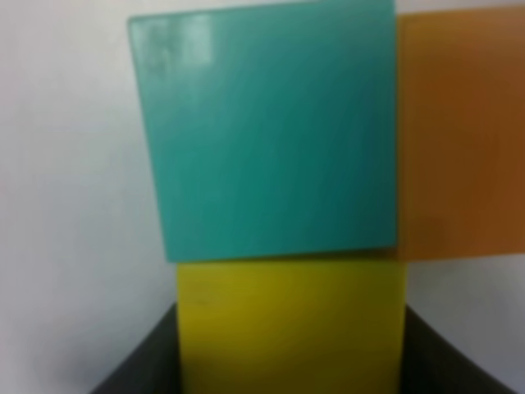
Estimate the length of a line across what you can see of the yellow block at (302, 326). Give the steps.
Physical size ≈ 4.3 cm
Edges: (178, 326), (404, 326)
Apparent size = 404 - 178 = 226 px
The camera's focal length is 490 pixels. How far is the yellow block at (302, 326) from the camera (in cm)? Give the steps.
Distance from the camera = focal length * physical size / apparent size = 490 * 4.3 / 226 = 9.3 cm
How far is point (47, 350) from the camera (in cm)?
9.4
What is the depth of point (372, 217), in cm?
8.7
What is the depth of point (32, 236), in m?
0.112
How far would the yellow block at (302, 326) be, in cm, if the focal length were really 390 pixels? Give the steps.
Distance from the camera = focal length * physical size / apparent size = 390 * 4.3 / 226 = 7.4 cm
